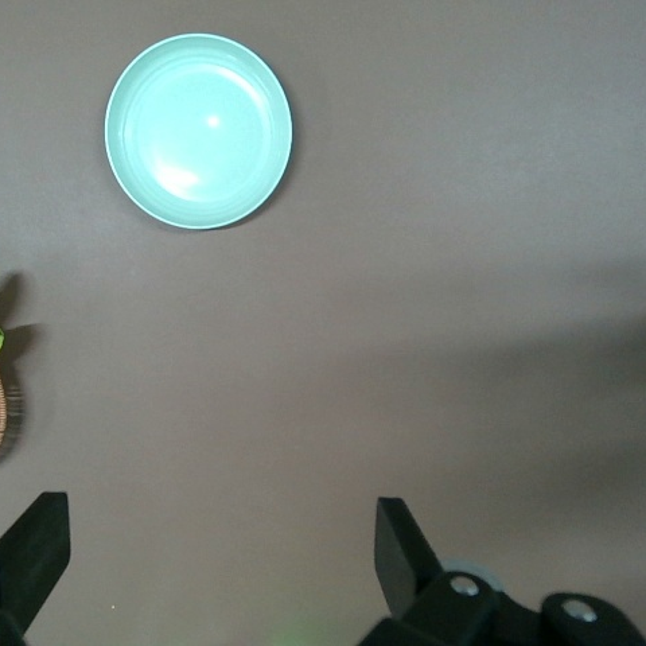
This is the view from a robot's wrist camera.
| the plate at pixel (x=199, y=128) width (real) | 7.8 inches |
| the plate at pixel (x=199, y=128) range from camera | 22.3 inches |
